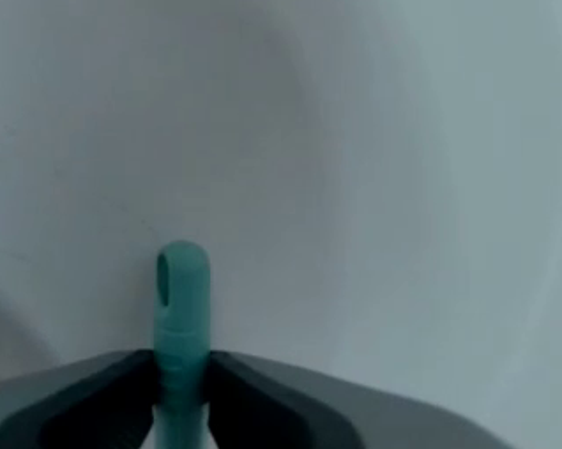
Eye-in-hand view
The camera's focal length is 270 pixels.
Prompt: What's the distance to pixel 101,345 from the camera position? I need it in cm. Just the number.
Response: 10.5

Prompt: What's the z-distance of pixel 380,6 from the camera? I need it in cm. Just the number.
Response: 13.3

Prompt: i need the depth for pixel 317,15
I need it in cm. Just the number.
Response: 11.7

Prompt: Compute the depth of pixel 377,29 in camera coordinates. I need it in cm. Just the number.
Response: 13.4

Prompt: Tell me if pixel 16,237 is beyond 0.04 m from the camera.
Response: yes

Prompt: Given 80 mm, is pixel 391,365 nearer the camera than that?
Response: no

